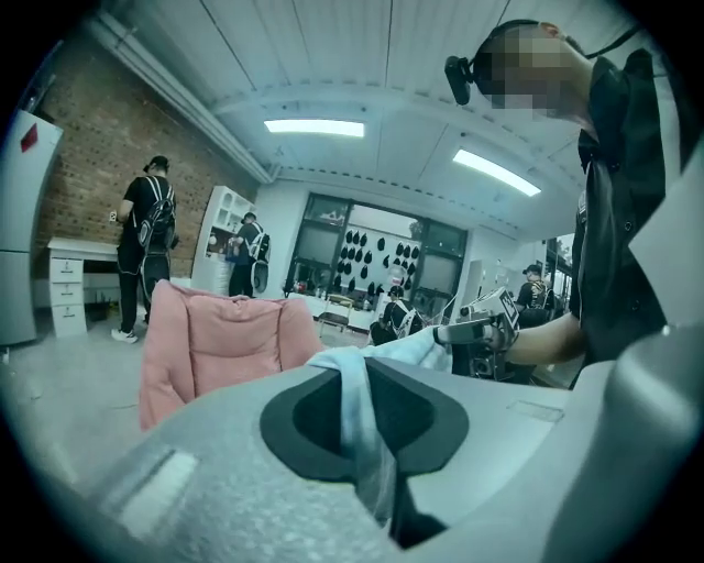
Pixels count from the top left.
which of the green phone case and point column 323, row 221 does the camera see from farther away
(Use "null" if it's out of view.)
null

Point to the cloth, then give the depth in m. (Use "null" if it's out of view.)
column 360, row 423, 0.08m

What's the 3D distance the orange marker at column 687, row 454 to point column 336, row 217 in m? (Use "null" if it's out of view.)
null

So how far is point column 359, row 221 from point column 316, row 170 in m?
1.43m.

Give the depth of point column 215, row 217 relative to the camera. Use m.
2.09m.

